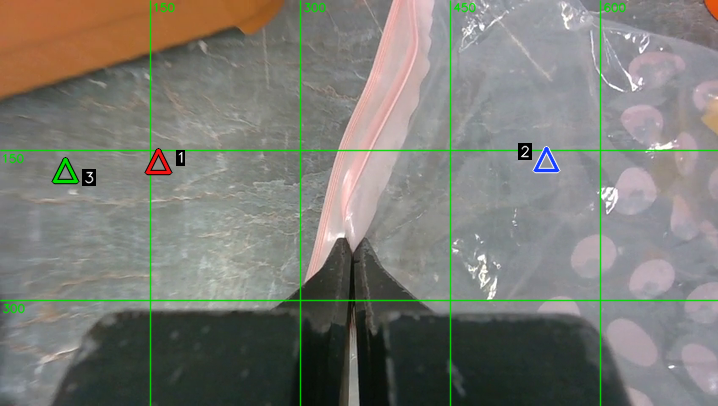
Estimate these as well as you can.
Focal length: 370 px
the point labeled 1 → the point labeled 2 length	25.8 cm
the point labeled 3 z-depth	23.8 cm
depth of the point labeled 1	23.9 cm
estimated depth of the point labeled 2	24.4 cm
